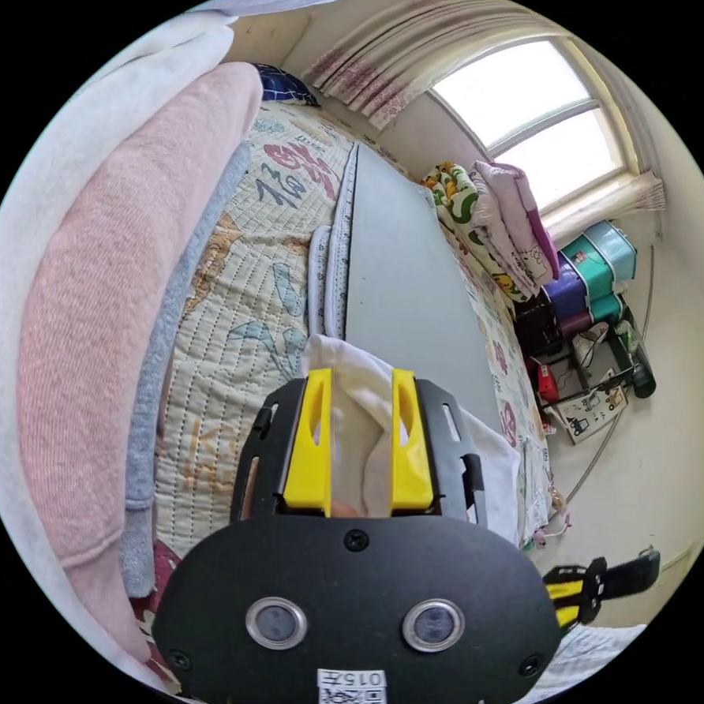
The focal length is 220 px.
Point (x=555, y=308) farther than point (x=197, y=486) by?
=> 1.274 meters.
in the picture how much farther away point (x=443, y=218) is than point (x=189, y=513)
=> 0.897 meters.
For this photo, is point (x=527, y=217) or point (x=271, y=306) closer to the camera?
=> Point (x=271, y=306).
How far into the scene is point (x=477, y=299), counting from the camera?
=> 0.793 meters.
